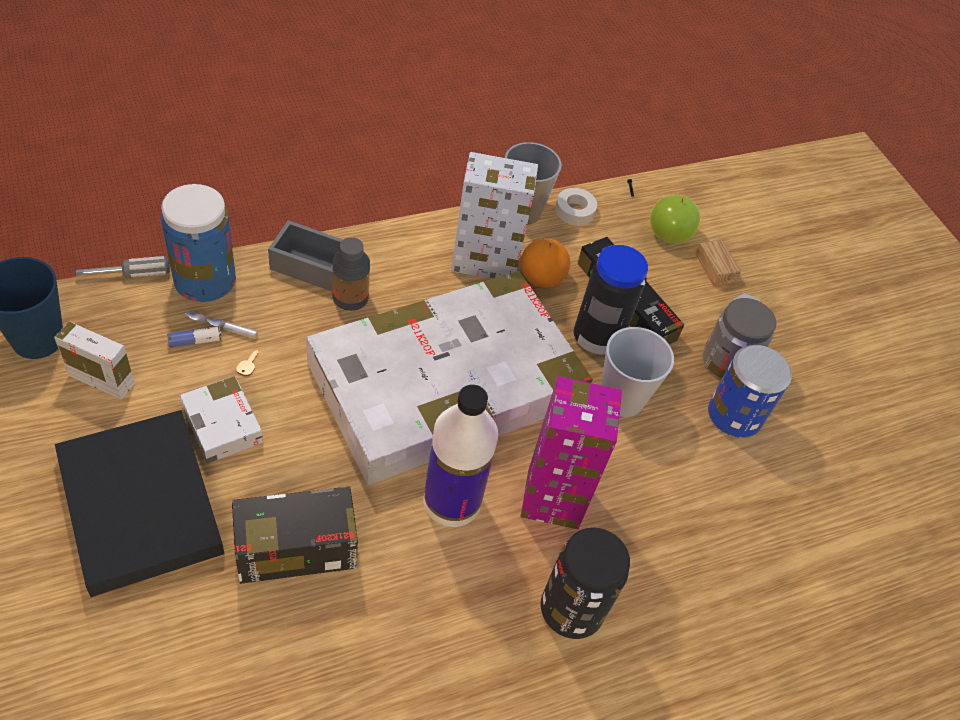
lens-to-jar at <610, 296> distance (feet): 4.0
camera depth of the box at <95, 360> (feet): 3.7
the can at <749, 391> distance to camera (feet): 3.9
